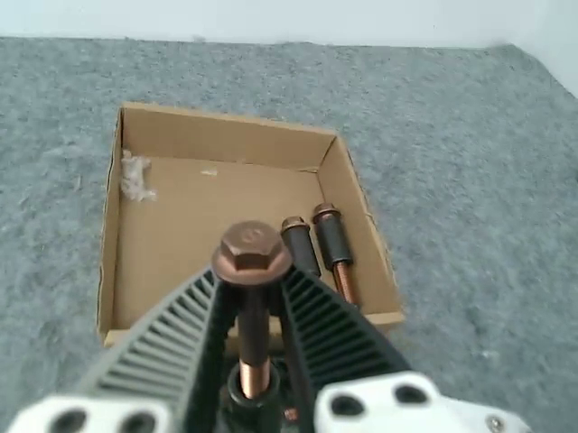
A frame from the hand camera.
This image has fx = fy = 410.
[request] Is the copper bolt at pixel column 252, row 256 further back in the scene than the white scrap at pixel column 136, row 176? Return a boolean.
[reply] false
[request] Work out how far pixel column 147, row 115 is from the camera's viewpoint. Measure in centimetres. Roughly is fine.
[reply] The camera is 27 centimeters from pixel column 147, row 115.
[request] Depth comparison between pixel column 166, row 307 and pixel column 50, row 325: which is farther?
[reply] Probably pixel column 50, row 325.
